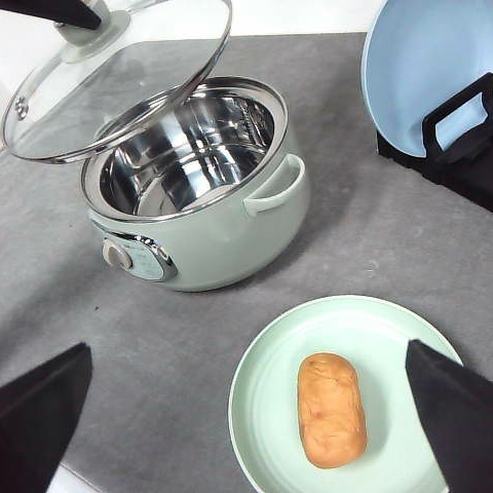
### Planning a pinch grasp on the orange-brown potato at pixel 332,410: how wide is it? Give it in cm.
4.9 cm.

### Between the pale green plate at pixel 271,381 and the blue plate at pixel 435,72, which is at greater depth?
The blue plate.

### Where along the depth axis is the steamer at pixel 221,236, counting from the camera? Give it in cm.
45.0 cm.

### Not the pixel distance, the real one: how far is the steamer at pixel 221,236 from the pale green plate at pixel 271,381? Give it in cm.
14.4 cm.

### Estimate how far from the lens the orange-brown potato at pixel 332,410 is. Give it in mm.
355 mm.

